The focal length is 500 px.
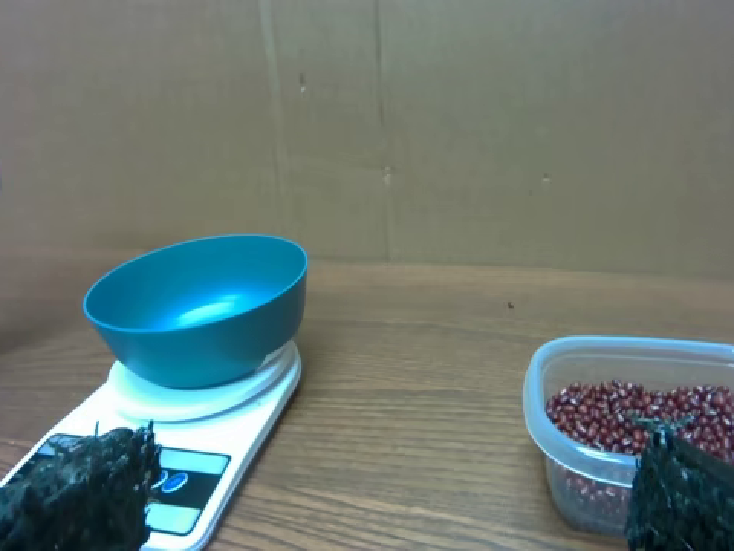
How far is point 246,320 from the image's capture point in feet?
1.117

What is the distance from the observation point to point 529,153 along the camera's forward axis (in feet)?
1.803

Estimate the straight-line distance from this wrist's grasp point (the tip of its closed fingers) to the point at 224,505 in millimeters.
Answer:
253

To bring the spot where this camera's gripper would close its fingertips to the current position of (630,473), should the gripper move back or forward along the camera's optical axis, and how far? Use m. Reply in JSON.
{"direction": "forward", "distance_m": 0.134}

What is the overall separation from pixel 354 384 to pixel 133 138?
49.5 cm

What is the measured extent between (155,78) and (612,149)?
56.4cm

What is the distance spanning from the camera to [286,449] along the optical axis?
360 millimetres

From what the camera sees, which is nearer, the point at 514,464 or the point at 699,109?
the point at 514,464

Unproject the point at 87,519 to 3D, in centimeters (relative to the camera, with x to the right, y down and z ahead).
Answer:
(-4.4, 3.8, 8.1)

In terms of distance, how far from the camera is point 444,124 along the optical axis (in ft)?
1.856

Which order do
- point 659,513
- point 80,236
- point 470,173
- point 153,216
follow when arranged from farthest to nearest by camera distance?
1. point 80,236
2. point 153,216
3. point 470,173
4. point 659,513

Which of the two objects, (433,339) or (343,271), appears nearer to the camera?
(433,339)

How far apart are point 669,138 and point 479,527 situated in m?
0.442

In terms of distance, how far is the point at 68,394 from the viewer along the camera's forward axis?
447 millimetres

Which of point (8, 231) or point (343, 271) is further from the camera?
point (8, 231)

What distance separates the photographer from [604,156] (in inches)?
20.75

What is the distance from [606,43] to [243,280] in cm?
43.0

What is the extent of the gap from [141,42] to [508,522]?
26.29 inches

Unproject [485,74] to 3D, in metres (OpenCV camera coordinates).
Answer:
(0.130, -0.219, 0.531)

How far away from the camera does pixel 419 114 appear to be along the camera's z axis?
0.570m

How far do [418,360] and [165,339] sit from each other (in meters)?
0.213

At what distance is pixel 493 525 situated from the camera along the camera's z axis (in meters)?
0.287

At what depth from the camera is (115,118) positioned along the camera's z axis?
69.1 cm

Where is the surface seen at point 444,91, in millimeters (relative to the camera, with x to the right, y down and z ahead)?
(88, -207, 552)

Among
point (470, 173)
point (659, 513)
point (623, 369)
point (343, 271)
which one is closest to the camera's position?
point (659, 513)

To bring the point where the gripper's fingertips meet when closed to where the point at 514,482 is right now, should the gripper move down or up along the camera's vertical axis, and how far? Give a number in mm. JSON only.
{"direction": "down", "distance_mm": 99}

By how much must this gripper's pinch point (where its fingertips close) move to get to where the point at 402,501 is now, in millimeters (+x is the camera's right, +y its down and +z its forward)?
(17, 107, 215)
